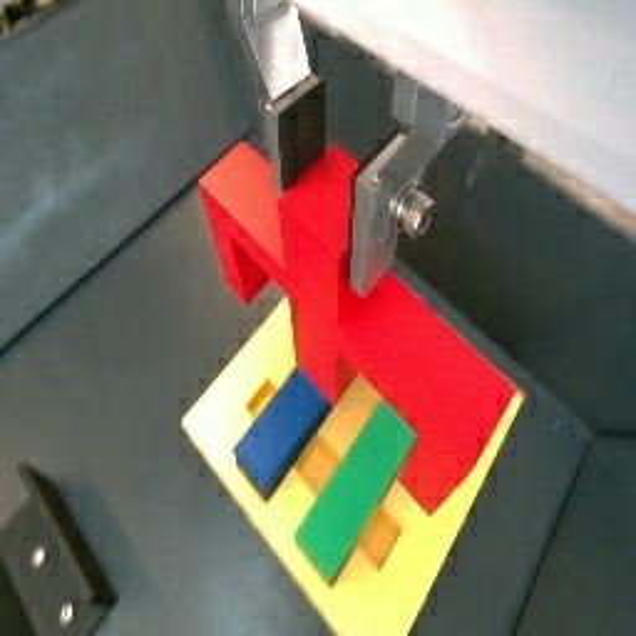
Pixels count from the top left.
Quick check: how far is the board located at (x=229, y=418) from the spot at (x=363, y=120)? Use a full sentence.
The spot at (x=363, y=120) lies at a distance from the board located at (x=229, y=418) of about 28.0 centimeters.

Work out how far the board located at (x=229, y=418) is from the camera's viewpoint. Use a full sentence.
From where the picture was taken, the board located at (x=229, y=418) is about 36.0 centimeters away.

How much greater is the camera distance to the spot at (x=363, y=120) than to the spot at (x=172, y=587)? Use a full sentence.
The depth of the spot at (x=363, y=120) exceeds that of the spot at (x=172, y=587) by 7.8 centimeters.

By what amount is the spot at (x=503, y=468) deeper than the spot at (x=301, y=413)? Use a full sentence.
Relative to the spot at (x=301, y=413), the spot at (x=503, y=468) is further back by 6.3 centimeters.

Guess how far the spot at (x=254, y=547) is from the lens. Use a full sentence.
The estimated depth of the spot at (x=254, y=547) from the camera is 36.6 centimeters.

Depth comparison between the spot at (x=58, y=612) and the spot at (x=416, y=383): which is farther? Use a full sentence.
In terms of distance to the camera, between the spot at (x=58, y=612) and the spot at (x=416, y=383) the larger belongs to the spot at (x=58, y=612).

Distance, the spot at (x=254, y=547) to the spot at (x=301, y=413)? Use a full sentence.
The direct distance between the spot at (x=254, y=547) and the spot at (x=301, y=413) works out to 11.7 centimeters.

